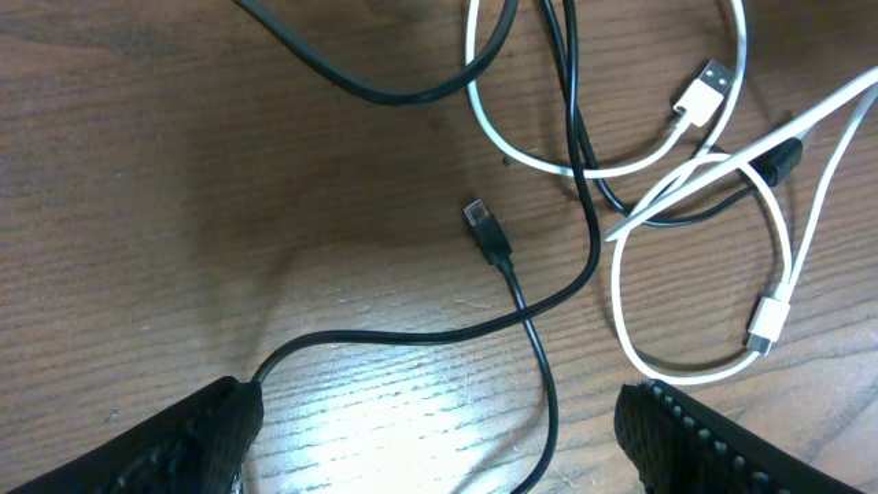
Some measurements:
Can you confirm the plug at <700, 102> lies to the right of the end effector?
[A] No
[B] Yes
[B]
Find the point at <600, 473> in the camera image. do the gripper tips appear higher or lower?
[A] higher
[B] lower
[A]
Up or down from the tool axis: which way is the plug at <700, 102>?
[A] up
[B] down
[A]
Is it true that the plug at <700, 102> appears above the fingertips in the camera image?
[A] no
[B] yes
[B]
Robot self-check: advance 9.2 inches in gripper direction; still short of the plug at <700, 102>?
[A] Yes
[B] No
[B]
